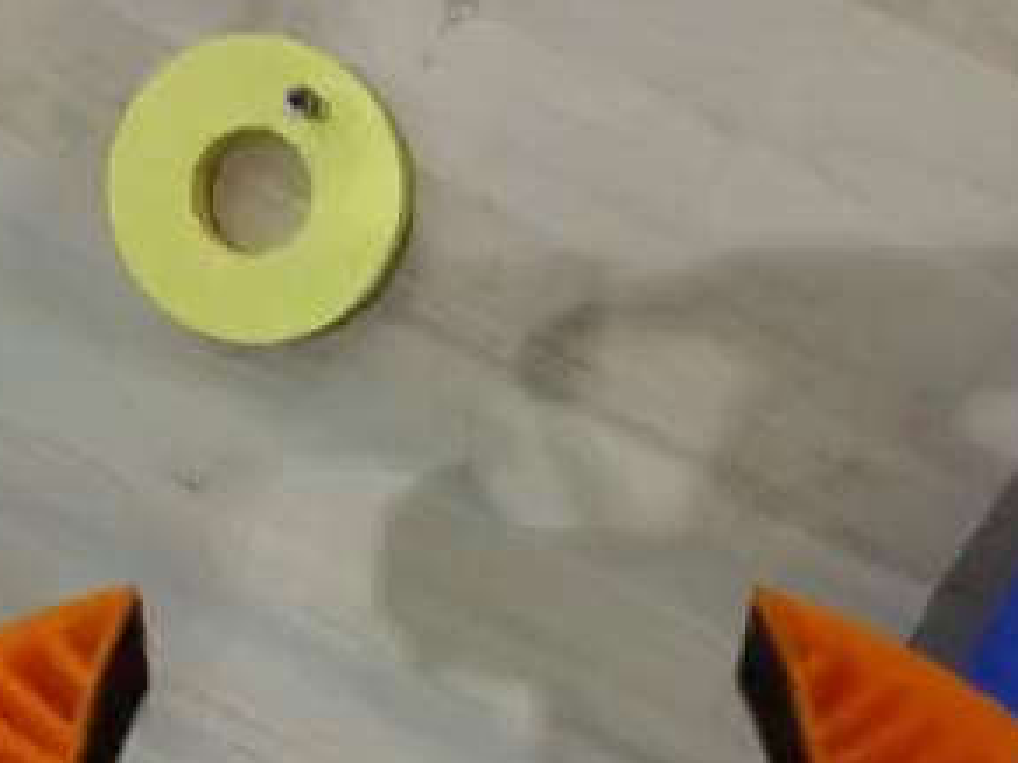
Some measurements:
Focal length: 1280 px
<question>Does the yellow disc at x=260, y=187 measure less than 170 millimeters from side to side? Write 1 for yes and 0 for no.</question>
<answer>1</answer>
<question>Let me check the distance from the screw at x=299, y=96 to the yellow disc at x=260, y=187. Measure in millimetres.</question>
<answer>Around 35 millimeters.</answer>
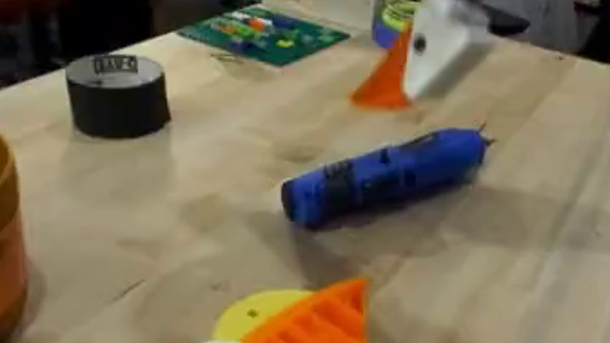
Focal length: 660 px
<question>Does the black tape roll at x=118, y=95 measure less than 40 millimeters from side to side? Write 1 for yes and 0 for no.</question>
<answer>0</answer>
